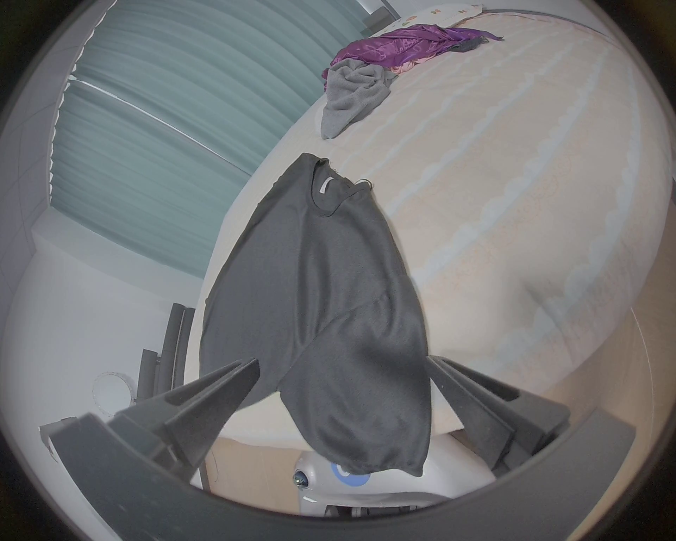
<question>Please report how much more distance separates the camera from pixel x=284, y=311 than from pixel x=427, y=245. A rough figure will do.</question>
<answer>94 mm</answer>
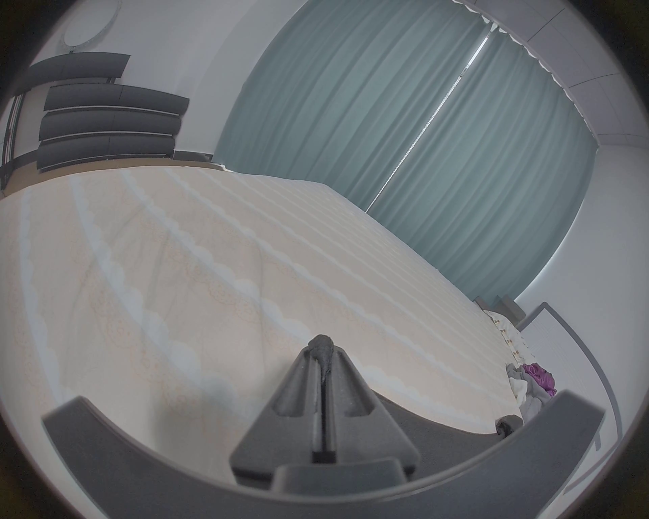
<question>Please report how much more distance separates the camera from pixel x=252, y=148 than from pixel x=485, y=247. A rough figure will do.</question>
<answer>274 mm</answer>
